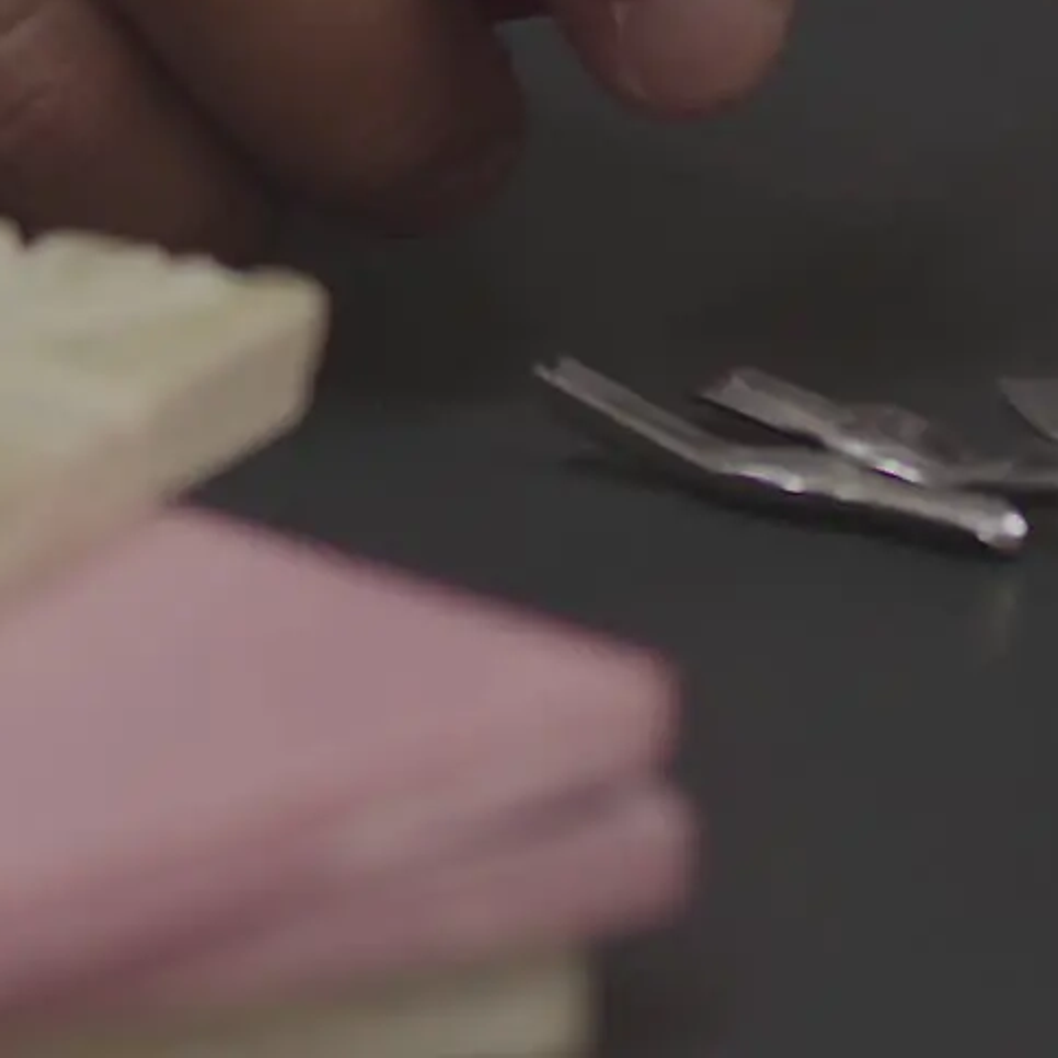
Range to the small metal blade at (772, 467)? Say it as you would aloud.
Thirty-one centimetres.
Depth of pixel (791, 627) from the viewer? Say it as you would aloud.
Twenty-nine centimetres.
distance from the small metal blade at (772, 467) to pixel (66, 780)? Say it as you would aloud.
Nine centimetres.
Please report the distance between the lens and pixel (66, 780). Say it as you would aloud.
Twenty-three centimetres.
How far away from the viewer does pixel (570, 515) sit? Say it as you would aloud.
Thirty-one centimetres.
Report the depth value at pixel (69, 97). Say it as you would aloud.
Thirty-four centimetres.
